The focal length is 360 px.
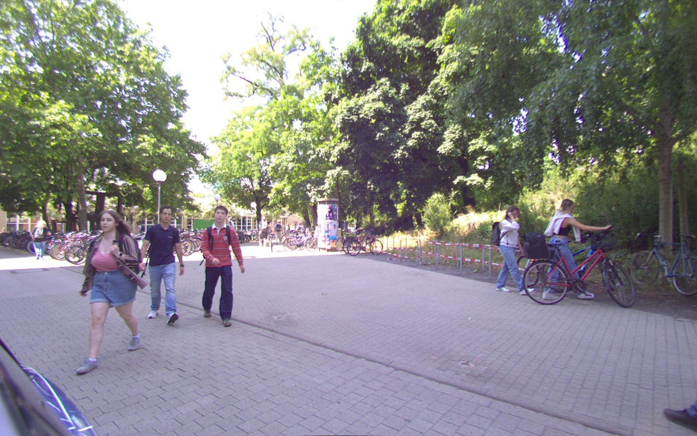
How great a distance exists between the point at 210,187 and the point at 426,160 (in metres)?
31.3

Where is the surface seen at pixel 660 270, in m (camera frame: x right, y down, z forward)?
(5.82, 0.96, 6.65)

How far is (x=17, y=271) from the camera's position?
1201 centimetres

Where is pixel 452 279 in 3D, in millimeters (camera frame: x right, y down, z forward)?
(2662, 1473, 8775)

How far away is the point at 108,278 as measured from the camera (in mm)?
10115

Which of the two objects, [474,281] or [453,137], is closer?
[474,281]

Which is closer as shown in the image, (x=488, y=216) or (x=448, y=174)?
(x=488, y=216)

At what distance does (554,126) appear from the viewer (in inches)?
246

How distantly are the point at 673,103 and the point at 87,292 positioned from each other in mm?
12449

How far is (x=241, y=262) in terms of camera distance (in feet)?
19.0

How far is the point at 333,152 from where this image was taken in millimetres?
19832

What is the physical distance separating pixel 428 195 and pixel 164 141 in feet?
55.1

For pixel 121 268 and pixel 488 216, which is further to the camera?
pixel 488 216

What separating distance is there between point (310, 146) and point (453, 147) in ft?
27.4

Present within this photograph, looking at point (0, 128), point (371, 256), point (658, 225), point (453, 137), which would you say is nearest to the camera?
point (658, 225)

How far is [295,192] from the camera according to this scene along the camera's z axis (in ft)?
68.4

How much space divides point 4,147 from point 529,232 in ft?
82.9

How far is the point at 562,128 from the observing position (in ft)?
22.1

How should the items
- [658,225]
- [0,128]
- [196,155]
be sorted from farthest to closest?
[196,155], [0,128], [658,225]

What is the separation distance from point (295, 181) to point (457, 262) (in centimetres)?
1513

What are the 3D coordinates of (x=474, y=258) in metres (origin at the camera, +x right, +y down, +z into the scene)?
(4.19, 1.28, 11.58)

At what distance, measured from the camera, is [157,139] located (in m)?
23.0

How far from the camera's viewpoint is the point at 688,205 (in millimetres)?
7527
